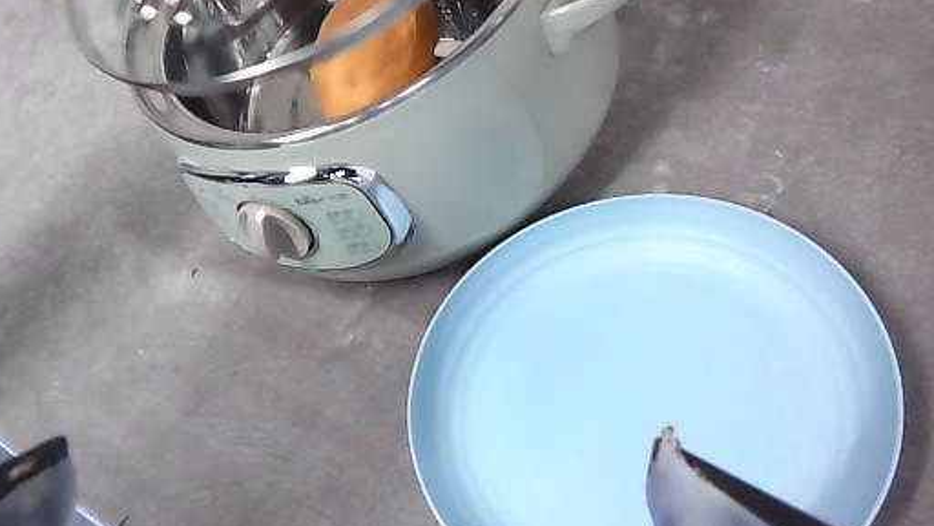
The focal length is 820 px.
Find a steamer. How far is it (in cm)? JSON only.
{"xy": [497, 103], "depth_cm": 35.4}
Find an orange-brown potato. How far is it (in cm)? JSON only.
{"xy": [376, 44], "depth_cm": 41.0}
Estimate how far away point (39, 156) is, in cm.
65.4
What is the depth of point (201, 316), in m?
0.504
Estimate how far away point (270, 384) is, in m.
0.460
